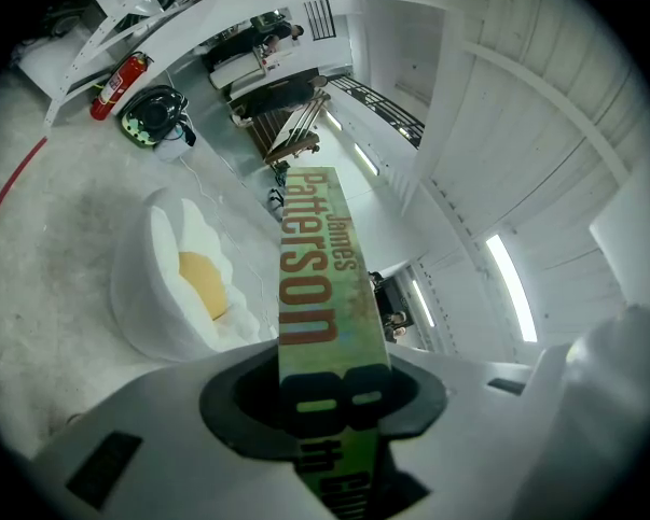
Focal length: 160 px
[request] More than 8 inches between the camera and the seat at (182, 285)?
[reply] Yes.
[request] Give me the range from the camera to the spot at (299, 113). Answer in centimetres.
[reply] 371.7 centimetres.
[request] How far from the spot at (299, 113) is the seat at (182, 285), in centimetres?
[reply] 549.4 centimetres.
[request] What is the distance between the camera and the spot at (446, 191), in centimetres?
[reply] 213.1 centimetres.
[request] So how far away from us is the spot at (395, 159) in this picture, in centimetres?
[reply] 301.0 centimetres.
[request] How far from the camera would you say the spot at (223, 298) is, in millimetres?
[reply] 845 millimetres.
